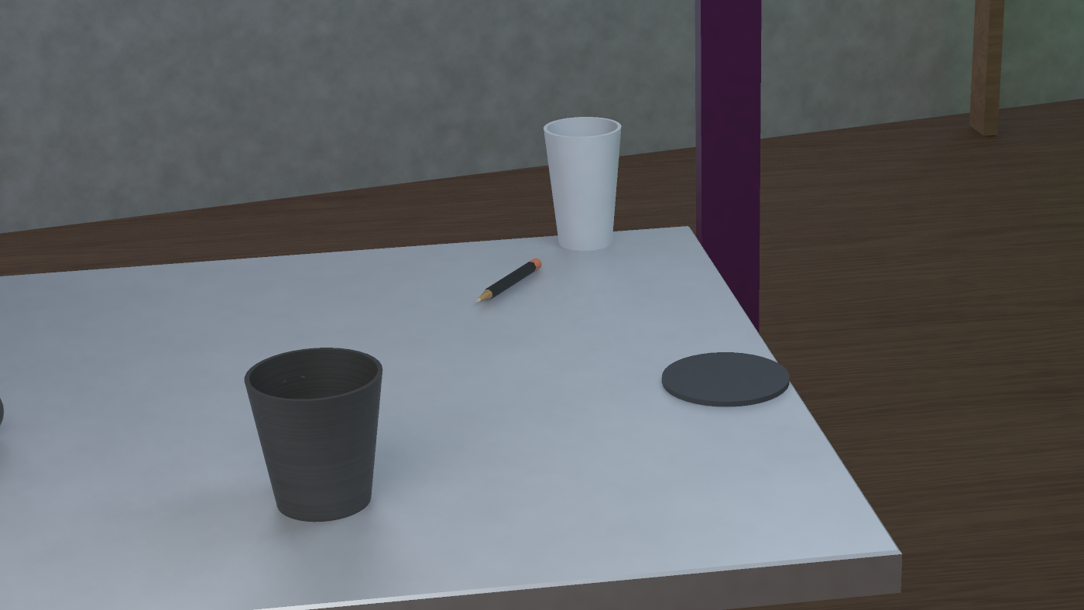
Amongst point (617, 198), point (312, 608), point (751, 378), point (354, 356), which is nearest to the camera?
point (312, 608)

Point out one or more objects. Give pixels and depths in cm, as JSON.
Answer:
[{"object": "coaster", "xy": [725, 379], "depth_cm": 137.0}, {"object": "cup", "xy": [319, 431], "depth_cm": 115.9}]

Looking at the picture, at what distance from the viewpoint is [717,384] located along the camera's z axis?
1.362 meters

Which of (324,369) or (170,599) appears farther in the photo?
(324,369)

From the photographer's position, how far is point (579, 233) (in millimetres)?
1650

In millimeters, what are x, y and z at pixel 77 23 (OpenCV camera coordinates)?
(-986, -597, 4044)

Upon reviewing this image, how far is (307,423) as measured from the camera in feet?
3.790

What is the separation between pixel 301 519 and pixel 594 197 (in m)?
0.535

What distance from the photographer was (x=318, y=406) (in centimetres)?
115.0

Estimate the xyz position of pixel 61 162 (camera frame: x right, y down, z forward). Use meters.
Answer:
(-1.040, -0.308, 4.131)

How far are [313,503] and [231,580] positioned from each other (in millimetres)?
82

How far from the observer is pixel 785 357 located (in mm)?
3336

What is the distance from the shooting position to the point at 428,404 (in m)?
1.356

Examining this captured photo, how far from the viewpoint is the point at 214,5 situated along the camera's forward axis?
4121mm

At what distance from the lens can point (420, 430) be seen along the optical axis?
131.4cm

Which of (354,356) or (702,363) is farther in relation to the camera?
(702,363)

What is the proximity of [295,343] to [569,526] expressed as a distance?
1.252ft

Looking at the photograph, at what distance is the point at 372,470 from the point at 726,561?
235 mm
